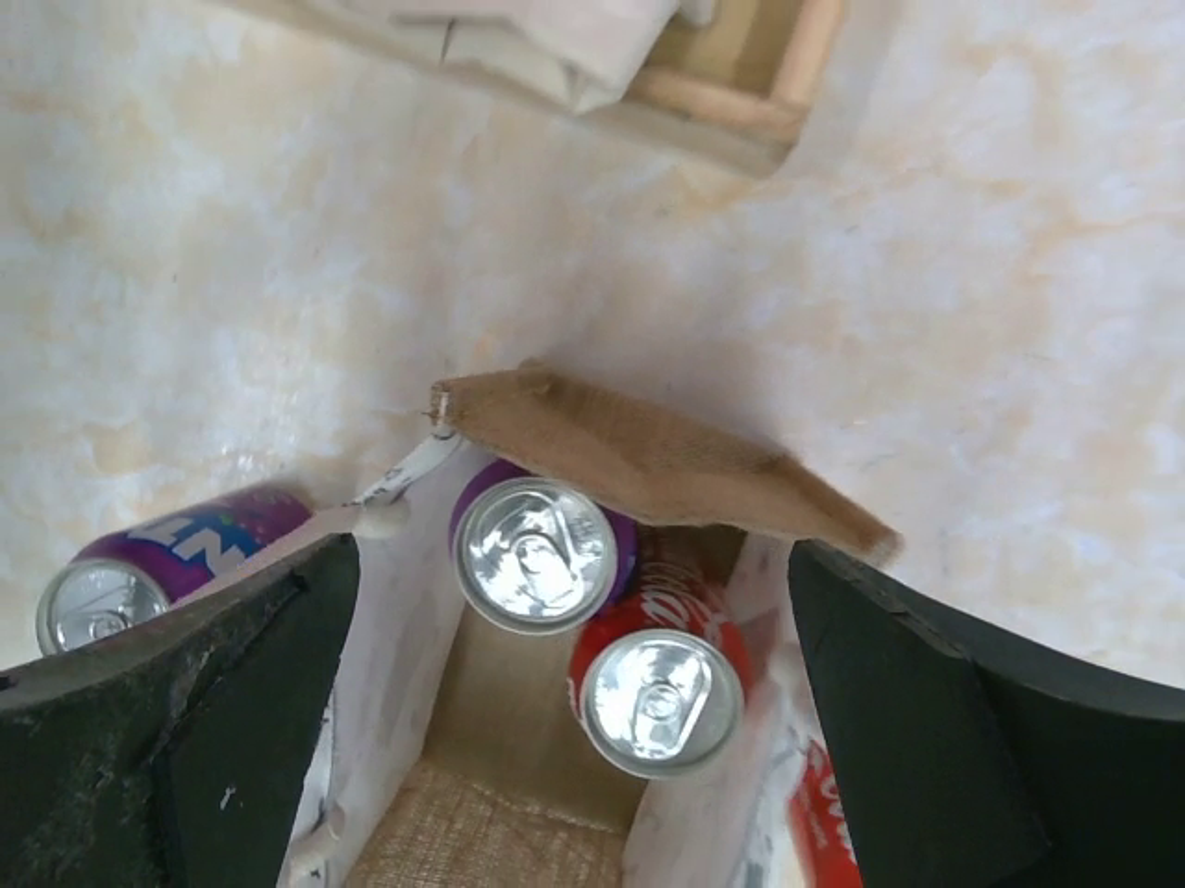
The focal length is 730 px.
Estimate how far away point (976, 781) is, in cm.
7.9
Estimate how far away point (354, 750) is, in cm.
26.1
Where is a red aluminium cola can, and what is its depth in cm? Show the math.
Pixel: (660, 670)
Edge pixels: (607, 759), (715, 594)
Span in pixels = √((715 - 607)² + (759 - 594)²) = 197 px
Actual span ≈ 6.8 cm
Distance from the camera = focal length · actual span / span in pixels = 730 · 6.8 / 197 = 25.2 cm
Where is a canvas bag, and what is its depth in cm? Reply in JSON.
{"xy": [437, 683], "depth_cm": 36.3}
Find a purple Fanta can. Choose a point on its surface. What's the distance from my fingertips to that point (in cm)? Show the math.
Where the fingertips would meet: pixel (574, 548), depth ≈ 14.9 cm
Purple Fanta can: pixel (141, 568), depth ≈ 25.1 cm
Forward = object depth - fingertip depth = 25.1 - 14.9 = 10.2 cm
Right of the fingertips ≈ -15.4 cm
Down from the fingertips ≈ 2.1 cm
Total distance = √(forward² + right² + down²) = √(10.2² + (-15.4)² + 2.1²) = 18.6 cm
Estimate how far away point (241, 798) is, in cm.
9.9
